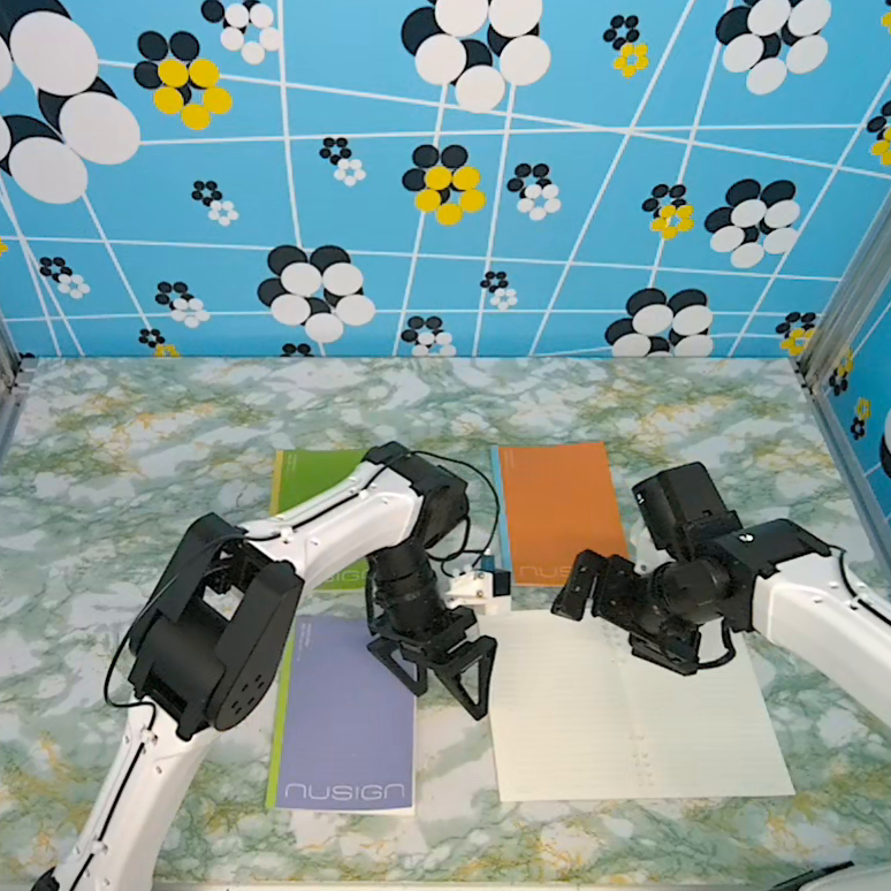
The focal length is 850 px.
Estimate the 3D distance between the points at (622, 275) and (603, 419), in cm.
19.9
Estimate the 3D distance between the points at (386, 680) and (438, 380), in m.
0.478
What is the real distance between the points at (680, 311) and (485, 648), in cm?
65.5
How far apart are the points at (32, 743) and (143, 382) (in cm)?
51.7
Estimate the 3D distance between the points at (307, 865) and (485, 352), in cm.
73.6
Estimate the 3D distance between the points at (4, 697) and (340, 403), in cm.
55.7
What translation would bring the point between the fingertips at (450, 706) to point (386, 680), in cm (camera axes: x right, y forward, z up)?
-6.4, 3.1, 1.7
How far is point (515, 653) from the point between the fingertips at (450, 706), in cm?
8.5
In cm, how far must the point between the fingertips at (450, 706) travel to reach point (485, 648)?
9.9
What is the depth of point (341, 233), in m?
1.109
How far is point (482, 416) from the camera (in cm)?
117.4
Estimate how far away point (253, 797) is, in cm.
85.1
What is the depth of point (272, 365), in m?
1.235
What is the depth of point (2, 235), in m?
1.104
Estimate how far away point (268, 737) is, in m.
0.892
